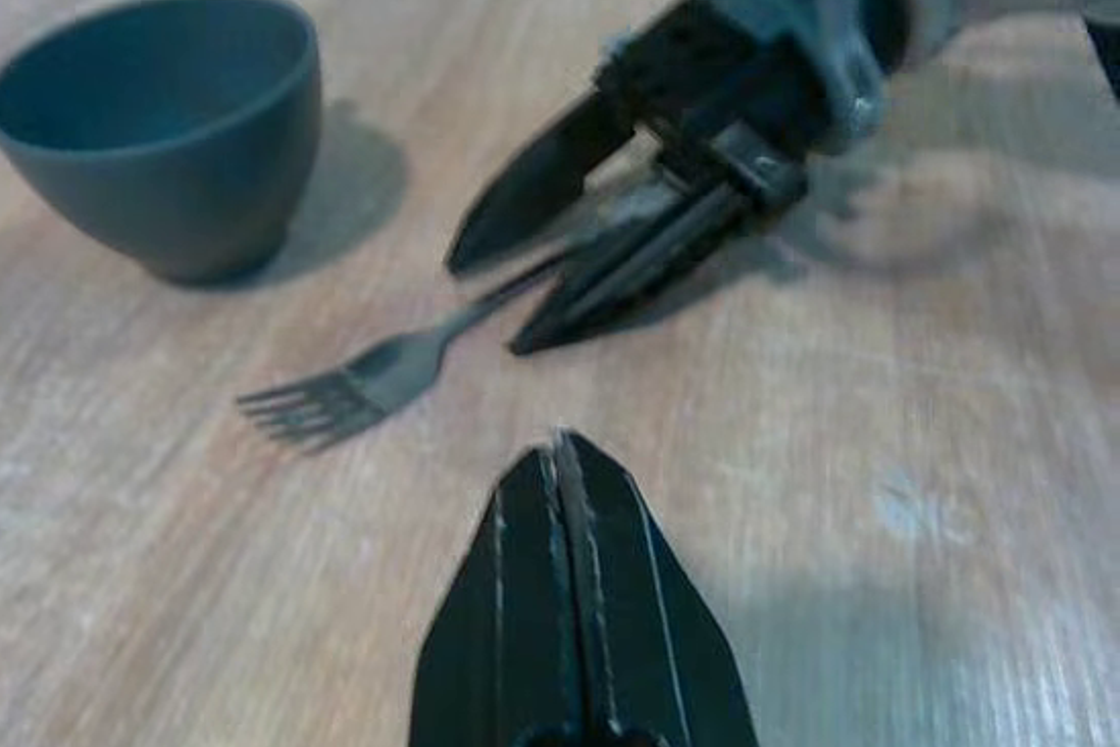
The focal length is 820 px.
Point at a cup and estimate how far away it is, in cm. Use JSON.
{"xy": [162, 119], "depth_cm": 27.6}
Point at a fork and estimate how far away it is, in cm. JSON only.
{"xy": [319, 411], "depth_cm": 22.6}
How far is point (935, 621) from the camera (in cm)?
17.6
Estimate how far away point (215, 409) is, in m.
0.229
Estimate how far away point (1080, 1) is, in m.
0.224
